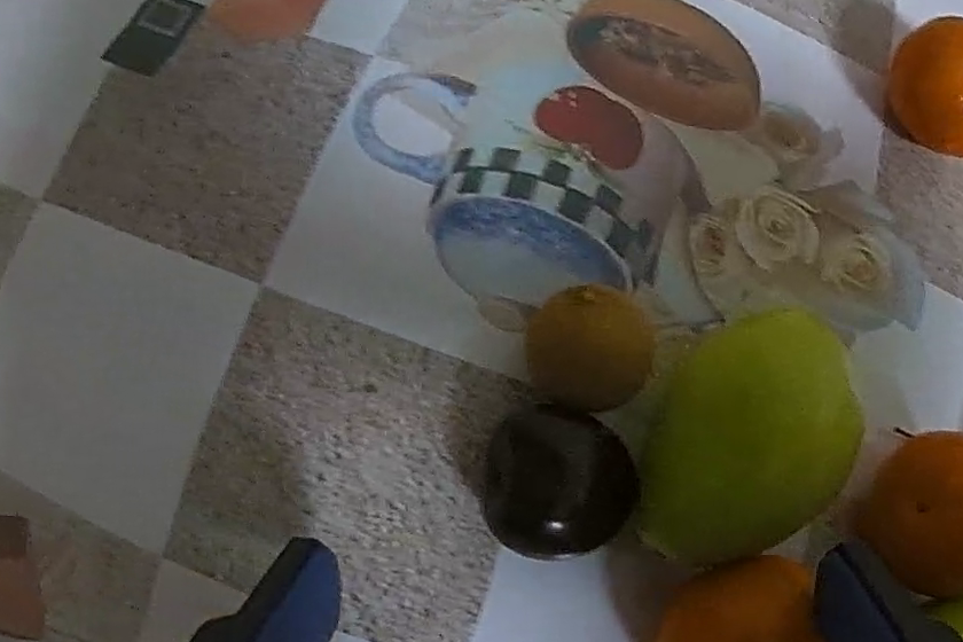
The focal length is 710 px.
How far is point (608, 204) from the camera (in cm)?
15.9
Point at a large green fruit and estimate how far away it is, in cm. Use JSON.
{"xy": [761, 428], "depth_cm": 12.1}
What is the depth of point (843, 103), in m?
0.18
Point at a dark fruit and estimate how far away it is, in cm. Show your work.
Pixel: (557, 475)
Edge pixels: (484, 474), (637, 492)
Apparent span = √((637 - 484)² + (492 - 474)²) = 154 px
Actual span ≈ 2.9 cm
Depth = focal length · actual span / apparent span = 710 · 2.9 / 154 = 13.4 cm
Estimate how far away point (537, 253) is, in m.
0.15
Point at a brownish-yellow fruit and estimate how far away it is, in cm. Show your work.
Pixel: (589, 339)
Edge pixels: (525, 347), (654, 347)
Apparent span = 654 - 525 = 129 px
Actual span ≈ 2.5 cm
Depth = focal length · actual span / apparent span = 710 · 2.5 / 129 = 13.8 cm
